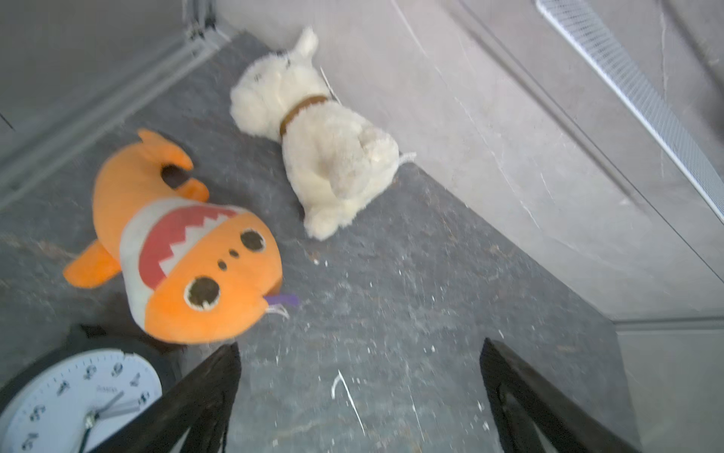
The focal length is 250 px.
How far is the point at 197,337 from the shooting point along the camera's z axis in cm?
20.2

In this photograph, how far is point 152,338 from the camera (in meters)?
0.226

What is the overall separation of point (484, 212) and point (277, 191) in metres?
0.437

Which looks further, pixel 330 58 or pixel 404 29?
pixel 330 58

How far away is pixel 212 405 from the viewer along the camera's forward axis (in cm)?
7.8

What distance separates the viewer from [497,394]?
8.5 centimetres

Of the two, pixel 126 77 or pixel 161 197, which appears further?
pixel 126 77

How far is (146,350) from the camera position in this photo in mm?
202

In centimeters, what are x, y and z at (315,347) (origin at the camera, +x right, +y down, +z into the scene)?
(-5.5, 14.4, 29.9)

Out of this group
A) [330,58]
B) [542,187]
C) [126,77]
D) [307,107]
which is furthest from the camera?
[542,187]

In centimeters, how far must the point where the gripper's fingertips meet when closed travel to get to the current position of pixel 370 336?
26.0

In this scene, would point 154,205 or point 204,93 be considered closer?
point 154,205

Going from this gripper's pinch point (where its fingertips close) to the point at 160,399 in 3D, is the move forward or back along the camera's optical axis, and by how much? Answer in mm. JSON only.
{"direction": "back", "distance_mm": 31}

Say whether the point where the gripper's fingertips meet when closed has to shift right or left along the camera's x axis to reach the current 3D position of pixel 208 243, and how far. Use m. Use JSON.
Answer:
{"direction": "left", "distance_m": 0.122}

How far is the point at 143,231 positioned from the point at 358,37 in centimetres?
36.1

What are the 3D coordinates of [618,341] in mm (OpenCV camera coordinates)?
(680, 310, 669)

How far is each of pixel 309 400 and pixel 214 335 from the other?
0.137 metres

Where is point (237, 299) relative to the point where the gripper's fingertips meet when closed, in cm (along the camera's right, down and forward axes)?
(-10.0, 1.2, 10.9)

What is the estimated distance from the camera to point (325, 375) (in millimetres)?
293

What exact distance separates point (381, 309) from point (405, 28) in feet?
1.219

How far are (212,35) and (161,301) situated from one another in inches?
16.24

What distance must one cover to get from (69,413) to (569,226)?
0.718 m

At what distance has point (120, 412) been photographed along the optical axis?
0.618ft

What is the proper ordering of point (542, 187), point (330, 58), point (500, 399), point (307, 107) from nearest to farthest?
point (500, 399)
point (307, 107)
point (330, 58)
point (542, 187)

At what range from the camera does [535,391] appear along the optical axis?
0.218 ft

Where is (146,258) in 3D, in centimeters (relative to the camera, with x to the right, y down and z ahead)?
(-16.2, 3.0, 19.1)

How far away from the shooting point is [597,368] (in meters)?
0.572
